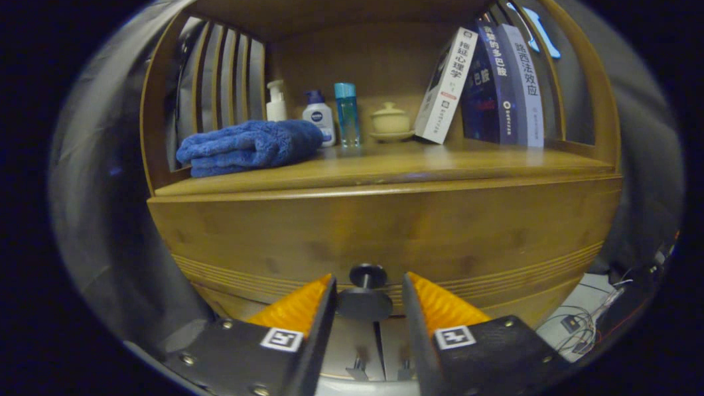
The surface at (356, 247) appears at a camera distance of 0.149 metres.
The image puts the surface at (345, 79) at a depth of 0.428 metres.
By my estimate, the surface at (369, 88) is 0.428 metres from the camera.
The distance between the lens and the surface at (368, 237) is 0.145 metres.
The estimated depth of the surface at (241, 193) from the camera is 0.160 metres.
